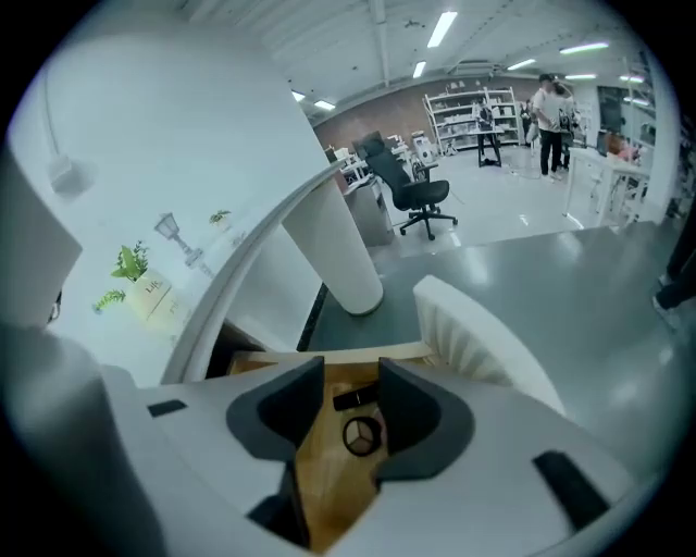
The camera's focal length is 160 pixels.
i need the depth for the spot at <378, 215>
approx. 1648 millimeters
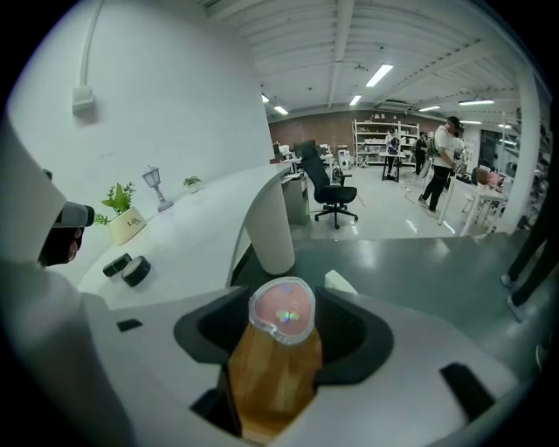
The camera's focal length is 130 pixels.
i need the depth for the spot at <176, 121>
approx. 503 millimeters
